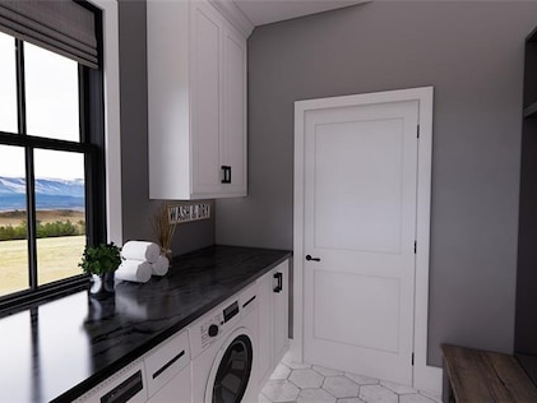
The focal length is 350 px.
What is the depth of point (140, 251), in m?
1.829
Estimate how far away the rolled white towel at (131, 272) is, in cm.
178.5
